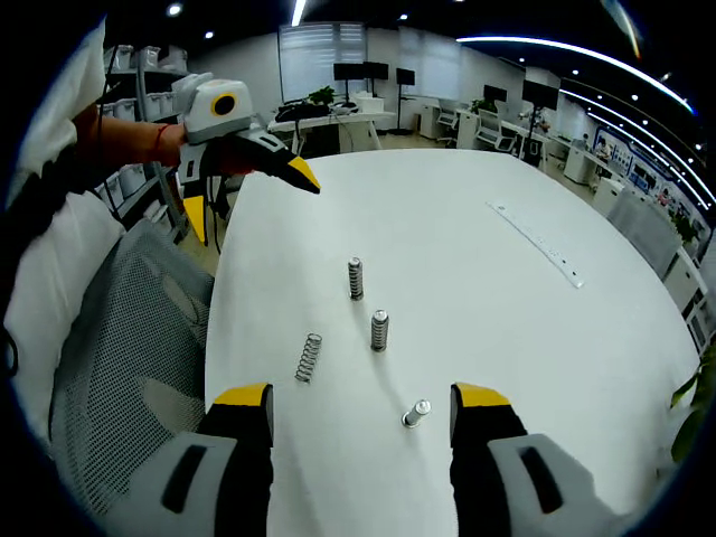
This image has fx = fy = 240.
From the viewpoint, pixel (x=518, y=318) is farther than pixel (x=416, y=441) by approximately 0.088 meters.
Looking through the camera, pixel (x=474, y=141) is about 2.953 meters away.
The estimated depth of pixel (x=292, y=308) from the camera is 0.285 meters.
Of the two, pixel (x=449, y=340) and pixel (x=530, y=207), the one nearest the camera is pixel (x=449, y=340).
The depth of pixel (x=290, y=115) is 1.767 meters.
